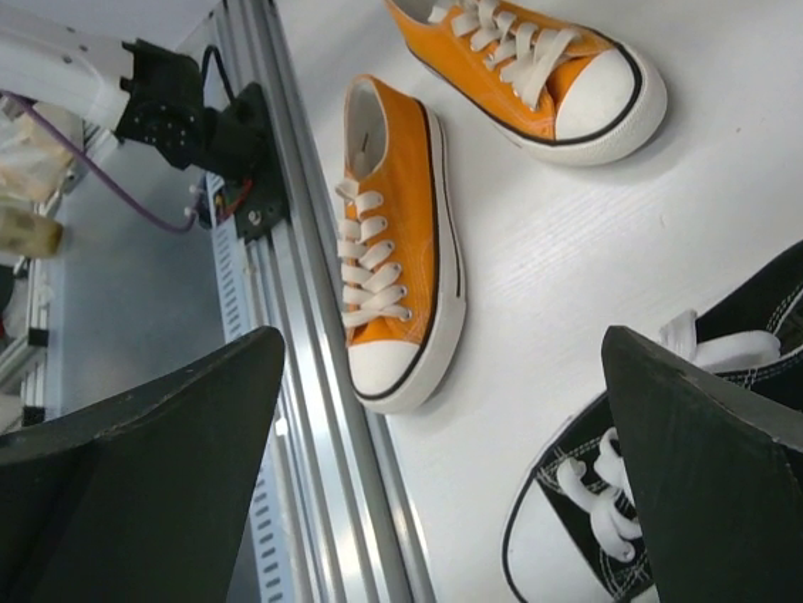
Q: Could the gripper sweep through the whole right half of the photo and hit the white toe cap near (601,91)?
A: yes
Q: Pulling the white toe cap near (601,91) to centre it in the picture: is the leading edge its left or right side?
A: left
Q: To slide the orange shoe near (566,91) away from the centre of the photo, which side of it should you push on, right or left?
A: left
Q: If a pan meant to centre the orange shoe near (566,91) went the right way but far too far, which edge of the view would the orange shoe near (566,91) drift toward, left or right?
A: left
